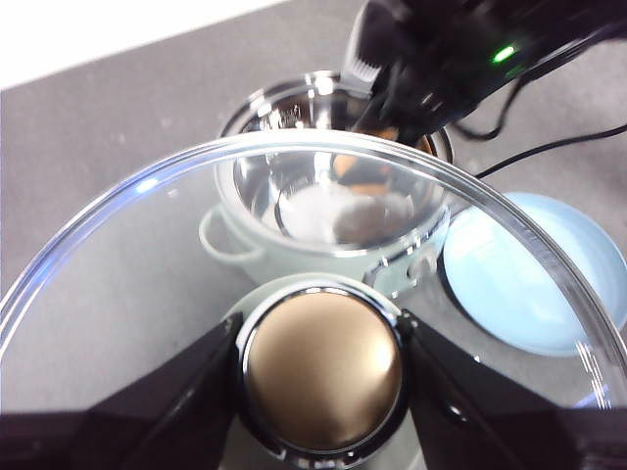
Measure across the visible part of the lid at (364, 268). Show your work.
Actual size ≈ 18.0 cm
Edge pixels: (23, 272), (575, 267)
Apparent size = √((575 − 23)² + (272 − 267)²) = 552 px
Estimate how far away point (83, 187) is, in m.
0.611
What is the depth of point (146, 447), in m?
0.075
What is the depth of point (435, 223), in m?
0.408
